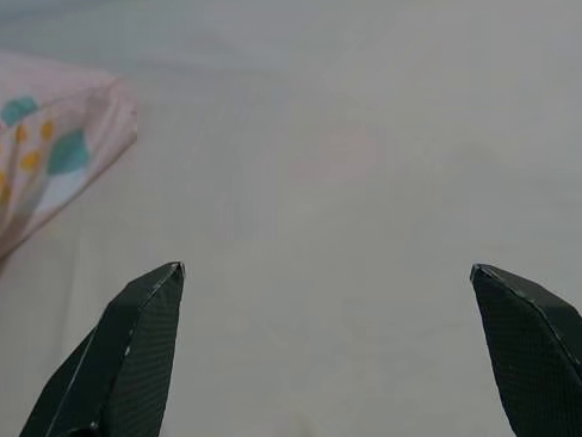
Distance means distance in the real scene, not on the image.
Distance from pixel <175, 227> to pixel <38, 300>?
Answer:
About 10 cm.
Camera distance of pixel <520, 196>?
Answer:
About 35 cm.
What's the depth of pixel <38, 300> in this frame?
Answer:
About 32 cm.
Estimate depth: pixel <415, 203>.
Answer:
About 35 cm.
